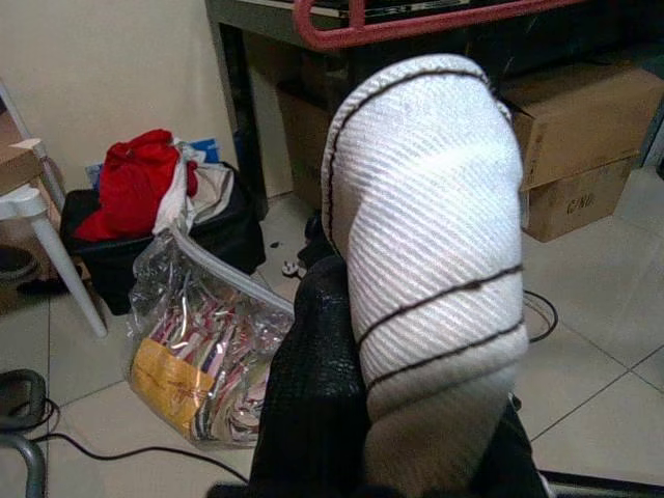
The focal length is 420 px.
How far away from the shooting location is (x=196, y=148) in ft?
4.36

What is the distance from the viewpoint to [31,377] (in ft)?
3.13

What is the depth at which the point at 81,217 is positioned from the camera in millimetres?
1087

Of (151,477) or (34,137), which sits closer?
(151,477)

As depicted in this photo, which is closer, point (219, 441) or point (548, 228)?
point (219, 441)

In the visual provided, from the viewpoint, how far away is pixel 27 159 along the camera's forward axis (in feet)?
2.87

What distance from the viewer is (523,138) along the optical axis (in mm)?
1065

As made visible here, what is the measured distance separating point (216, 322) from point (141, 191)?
40.5 centimetres

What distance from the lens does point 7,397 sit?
933mm

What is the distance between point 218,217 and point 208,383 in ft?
1.50

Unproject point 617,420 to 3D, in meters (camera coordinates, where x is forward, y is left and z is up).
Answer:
(0.860, -0.572, -0.350)

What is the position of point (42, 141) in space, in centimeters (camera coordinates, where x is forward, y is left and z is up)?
(109.0, 76.4, 27.9)

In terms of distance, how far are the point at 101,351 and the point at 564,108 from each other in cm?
129.1

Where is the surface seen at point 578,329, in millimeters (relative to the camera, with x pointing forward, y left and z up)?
(1030, -589, -196)

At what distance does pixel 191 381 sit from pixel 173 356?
0.07 metres

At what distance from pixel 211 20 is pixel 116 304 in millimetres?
805

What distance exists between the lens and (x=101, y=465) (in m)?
0.83

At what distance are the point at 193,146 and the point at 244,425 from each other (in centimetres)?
88.6

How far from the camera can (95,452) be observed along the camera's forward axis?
84.6 centimetres

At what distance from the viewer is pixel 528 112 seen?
1034mm

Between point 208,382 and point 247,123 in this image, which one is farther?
point 247,123
